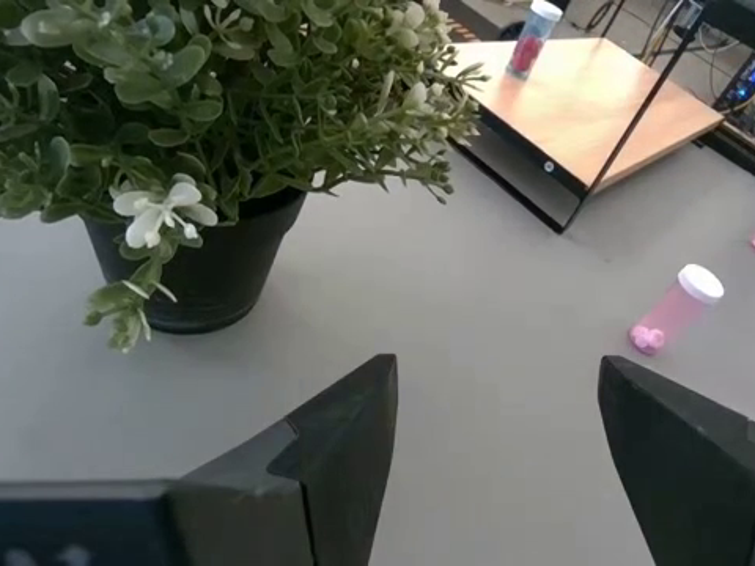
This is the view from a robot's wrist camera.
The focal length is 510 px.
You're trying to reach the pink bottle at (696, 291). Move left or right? From what I can see, right.
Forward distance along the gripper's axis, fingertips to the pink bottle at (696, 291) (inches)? Looks like 7.1 in.
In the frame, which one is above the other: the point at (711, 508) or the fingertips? The fingertips appear above the point at (711, 508) in the frame.
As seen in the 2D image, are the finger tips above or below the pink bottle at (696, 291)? The finger tips appear below the pink bottle at (696, 291) in the 2D image.
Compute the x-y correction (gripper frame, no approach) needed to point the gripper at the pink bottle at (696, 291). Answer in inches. It's 5.1 in right and 1.9 in down in the gripper's frame.
